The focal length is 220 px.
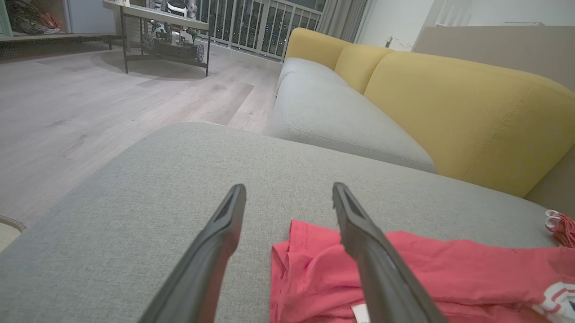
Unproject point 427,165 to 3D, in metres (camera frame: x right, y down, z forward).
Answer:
(0.462, 0.036, 0.707)

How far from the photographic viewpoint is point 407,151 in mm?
702

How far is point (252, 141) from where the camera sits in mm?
438

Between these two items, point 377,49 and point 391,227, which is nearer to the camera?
point 391,227

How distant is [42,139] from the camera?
0.828 m

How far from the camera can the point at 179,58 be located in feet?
7.046

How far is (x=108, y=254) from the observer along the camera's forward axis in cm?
19.2

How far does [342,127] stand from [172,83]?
1494 mm

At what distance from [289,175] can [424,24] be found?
1.779 meters

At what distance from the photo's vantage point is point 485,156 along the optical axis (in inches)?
25.01

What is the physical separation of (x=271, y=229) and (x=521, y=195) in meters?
0.892

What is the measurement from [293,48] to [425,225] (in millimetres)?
2447

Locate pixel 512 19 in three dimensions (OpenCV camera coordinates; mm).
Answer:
(1225, -733, 1095)

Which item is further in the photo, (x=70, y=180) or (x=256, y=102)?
(x=256, y=102)

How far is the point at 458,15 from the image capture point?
1425 millimetres

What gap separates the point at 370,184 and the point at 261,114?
1.227 metres

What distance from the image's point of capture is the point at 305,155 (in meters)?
0.425

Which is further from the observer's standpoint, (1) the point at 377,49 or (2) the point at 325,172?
(1) the point at 377,49

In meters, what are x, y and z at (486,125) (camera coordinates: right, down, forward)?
(0.595, -0.088, 0.626)

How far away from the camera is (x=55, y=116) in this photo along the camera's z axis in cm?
96.0

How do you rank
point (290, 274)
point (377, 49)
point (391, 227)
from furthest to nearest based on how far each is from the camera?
point (377, 49) → point (391, 227) → point (290, 274)

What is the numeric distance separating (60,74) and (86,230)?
70.17 inches

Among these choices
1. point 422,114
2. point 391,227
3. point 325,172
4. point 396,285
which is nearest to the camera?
point 396,285
